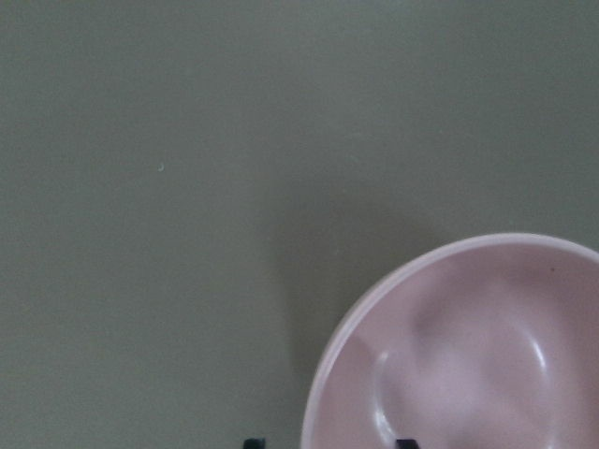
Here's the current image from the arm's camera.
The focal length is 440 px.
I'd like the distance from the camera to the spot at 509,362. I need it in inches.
About 7.3 inches.
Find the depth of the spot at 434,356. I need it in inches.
About 7.3 inches.
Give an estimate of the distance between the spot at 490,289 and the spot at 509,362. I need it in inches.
About 1.4 inches.
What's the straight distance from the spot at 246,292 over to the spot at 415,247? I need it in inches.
About 2.9 inches.
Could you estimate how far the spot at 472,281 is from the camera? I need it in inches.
About 6.9 inches.
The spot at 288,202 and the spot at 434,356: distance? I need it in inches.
About 3.5 inches.
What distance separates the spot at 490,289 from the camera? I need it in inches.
About 7.0 inches.
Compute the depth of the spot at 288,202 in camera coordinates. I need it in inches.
About 7.2 inches.
